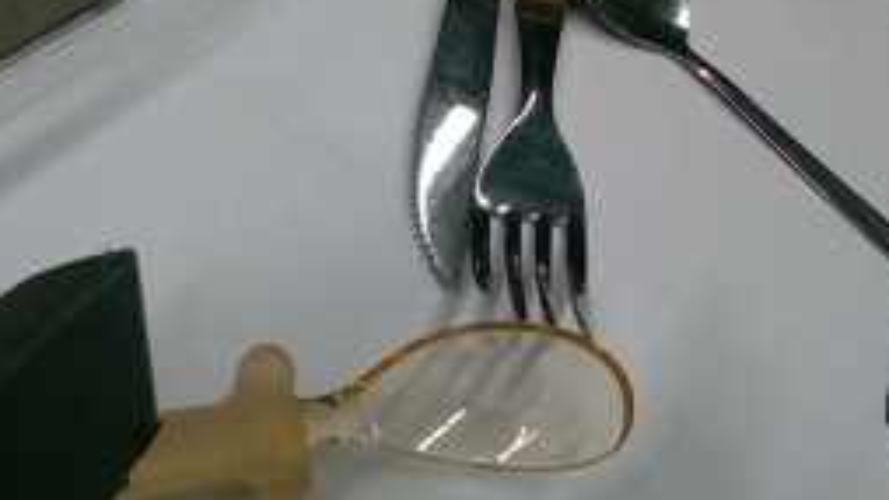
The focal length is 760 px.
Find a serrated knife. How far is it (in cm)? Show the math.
Pixel: (453, 103)
Edge pixels: (440, 42), (496, 50)
Apparent size = sqrt((496 - 440)**2 + (50 - 42)**2) = 57 px
Actual size ~ 1.4 cm
Depth = focal length * actual size / apparent size = 760 * 1.4 / 57 = 18.7 cm
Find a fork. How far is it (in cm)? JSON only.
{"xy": [530, 194], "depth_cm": 16.2}
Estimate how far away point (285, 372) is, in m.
0.113
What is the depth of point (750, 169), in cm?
17.8
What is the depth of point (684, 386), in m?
0.142
